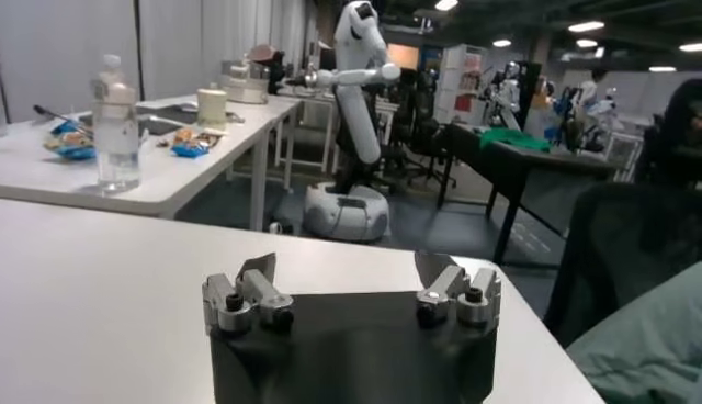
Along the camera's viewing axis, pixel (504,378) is 365 mm out.
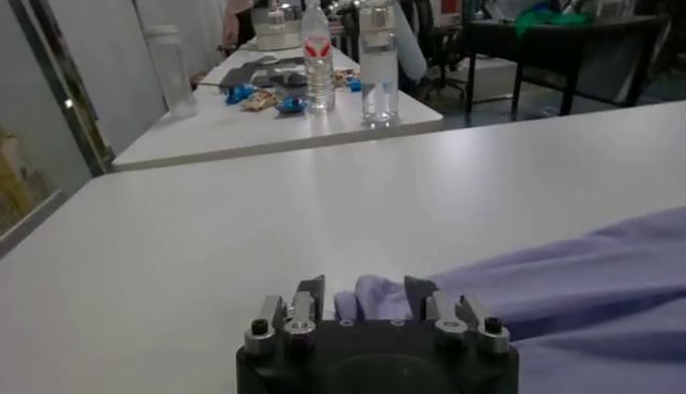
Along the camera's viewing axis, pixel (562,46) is 2016 mm out.
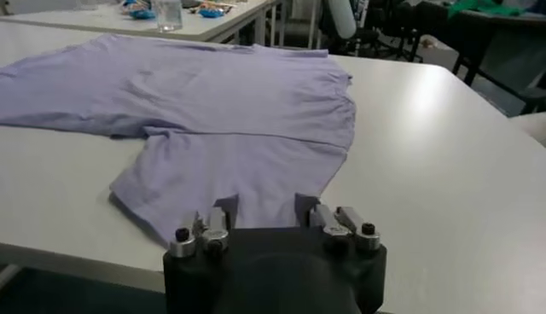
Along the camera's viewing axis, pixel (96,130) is 293 mm out.
